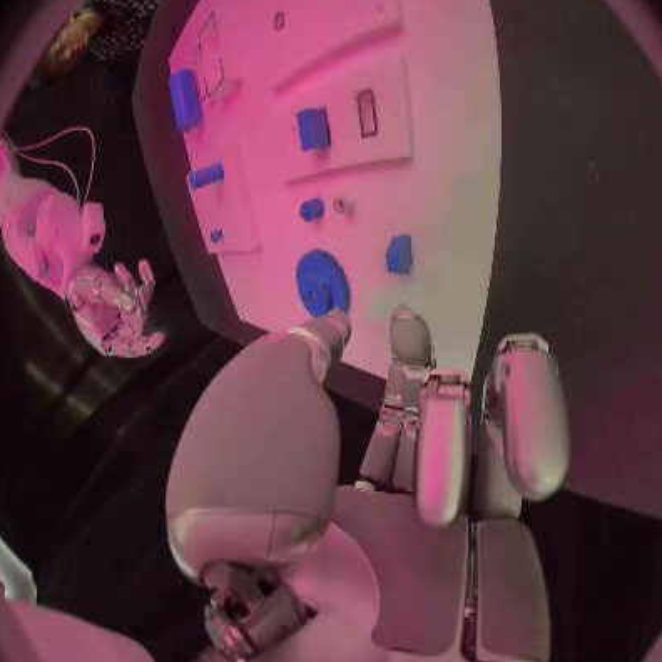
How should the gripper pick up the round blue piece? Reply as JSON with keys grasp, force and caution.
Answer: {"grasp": "pinch it between thumb and fingertip", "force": "light", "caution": "avoid knocking the other blue parts nearby"}
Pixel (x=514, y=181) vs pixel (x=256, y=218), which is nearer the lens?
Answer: Pixel (x=514, y=181).
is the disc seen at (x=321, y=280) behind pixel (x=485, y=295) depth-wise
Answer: Yes.
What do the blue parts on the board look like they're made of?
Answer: They look like they're made of plastic.
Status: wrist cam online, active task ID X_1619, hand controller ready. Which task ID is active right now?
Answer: The active task ID is X_1619.
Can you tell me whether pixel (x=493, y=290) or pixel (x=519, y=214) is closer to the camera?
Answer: Pixel (x=519, y=214).
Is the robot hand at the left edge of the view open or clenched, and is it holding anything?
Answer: Partly open, empty
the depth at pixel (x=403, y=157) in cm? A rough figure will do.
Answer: 12 cm.
